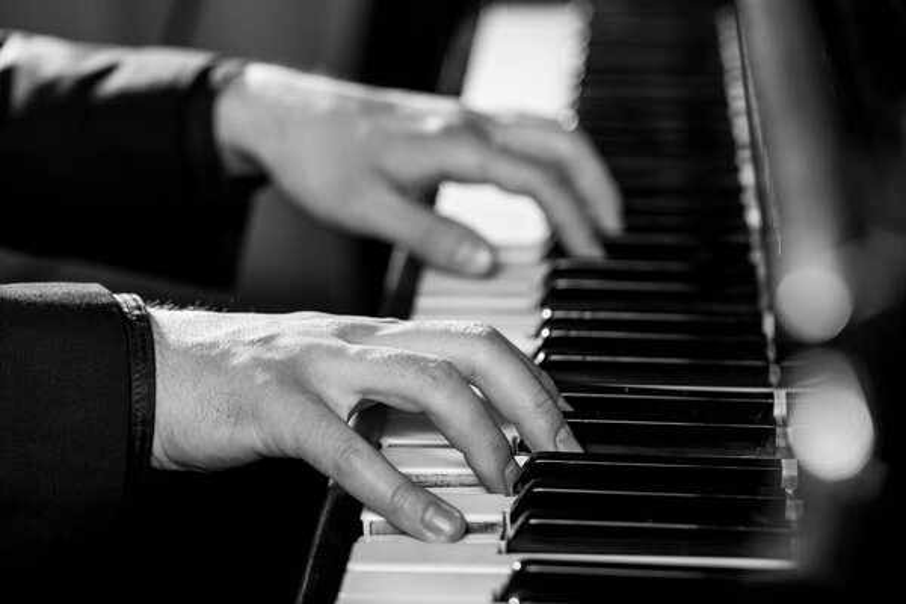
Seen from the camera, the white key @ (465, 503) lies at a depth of 728 millimeters.
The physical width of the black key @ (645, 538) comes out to 10 millimeters.
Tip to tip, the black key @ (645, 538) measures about 92 millimeters.
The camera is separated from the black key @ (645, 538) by 687 millimeters.
